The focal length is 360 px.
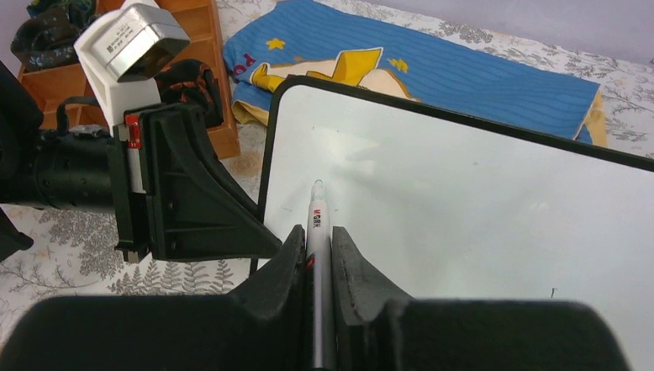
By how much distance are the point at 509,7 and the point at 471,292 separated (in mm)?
463

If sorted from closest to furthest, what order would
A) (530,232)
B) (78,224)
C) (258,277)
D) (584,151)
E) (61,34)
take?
(258,277)
(584,151)
(530,232)
(78,224)
(61,34)

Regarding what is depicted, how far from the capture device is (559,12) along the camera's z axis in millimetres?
497

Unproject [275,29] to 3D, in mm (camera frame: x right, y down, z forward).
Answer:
(-75, -227, 529)

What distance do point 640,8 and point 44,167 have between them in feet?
2.123

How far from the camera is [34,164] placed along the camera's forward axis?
0.727ft

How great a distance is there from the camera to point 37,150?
8.74 inches

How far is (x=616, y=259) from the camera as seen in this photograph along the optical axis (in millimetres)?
200

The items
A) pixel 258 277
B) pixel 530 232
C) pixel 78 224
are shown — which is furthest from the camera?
pixel 78 224

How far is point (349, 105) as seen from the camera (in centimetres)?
21.3

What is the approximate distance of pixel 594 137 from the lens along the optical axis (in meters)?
0.411

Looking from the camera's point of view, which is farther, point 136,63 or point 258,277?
point 136,63

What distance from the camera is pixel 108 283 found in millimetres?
354

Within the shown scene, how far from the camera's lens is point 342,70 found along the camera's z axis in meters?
0.493

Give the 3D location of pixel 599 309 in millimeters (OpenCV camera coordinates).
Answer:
(161, 73, 213)

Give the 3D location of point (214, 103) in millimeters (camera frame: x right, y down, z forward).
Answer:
(-124, -91, 401)

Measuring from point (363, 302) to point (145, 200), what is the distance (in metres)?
0.196

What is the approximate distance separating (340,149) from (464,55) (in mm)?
363

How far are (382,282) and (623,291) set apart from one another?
198 millimetres

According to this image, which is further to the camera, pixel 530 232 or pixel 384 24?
pixel 384 24

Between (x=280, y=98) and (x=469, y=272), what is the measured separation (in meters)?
0.159

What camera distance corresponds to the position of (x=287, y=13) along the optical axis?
1.821 ft

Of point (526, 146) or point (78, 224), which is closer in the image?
point (526, 146)
